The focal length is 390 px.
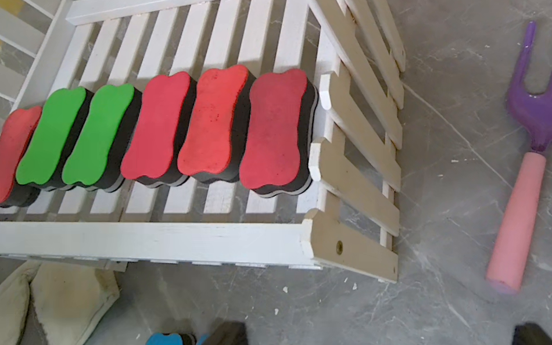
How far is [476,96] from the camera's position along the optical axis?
0.329m

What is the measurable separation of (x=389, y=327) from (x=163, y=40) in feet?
0.936

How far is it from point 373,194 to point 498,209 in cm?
11.9

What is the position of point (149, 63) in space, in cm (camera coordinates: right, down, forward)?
(-9.7, -8.4, 34.2)

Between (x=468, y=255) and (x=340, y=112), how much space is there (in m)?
0.172

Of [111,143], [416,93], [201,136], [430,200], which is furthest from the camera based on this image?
[416,93]

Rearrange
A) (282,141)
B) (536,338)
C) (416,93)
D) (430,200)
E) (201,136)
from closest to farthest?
(536,338)
(282,141)
(201,136)
(430,200)
(416,93)

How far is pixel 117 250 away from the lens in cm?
27.9

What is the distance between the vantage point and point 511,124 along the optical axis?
30.6cm

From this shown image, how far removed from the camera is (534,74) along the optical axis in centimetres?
30.7

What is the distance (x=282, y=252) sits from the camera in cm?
22.2

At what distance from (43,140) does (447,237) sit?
315 mm

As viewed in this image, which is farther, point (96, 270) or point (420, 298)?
point (96, 270)

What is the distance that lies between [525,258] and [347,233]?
5.88 inches

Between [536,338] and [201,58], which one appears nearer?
[536,338]

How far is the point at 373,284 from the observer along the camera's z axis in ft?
1.091

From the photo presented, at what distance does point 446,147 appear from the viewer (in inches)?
13.04

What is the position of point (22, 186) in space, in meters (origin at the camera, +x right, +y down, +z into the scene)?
(-0.175, 0.006, 0.337)

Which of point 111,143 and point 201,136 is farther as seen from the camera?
point 111,143

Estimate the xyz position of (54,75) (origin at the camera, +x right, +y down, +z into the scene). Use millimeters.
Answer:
(-188, -83, 395)

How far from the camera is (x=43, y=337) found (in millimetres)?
484

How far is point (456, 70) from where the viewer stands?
0.345 metres

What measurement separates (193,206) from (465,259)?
0.209 metres
